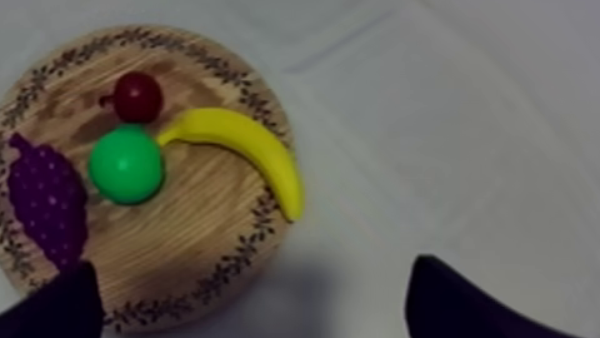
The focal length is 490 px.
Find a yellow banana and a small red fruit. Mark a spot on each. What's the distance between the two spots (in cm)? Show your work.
Yellow banana: at (211, 125), depth ≈ 43.3 cm
Small red fruit: at (135, 99), depth ≈ 42.9 cm
Gap across the image ≈ 7.5 cm
Depth gap = 43.3 - 42.9 = 0.4 cm
Straight-line distance = sqrt(gap across the image^2 + depth gap^2) = sqrt(7.5^2 + 0.4^2) = 7.5 cm
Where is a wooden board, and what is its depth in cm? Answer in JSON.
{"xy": [179, 248], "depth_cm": 41.5}
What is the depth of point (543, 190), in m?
0.496
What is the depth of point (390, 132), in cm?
49.2
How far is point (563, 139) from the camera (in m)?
0.525
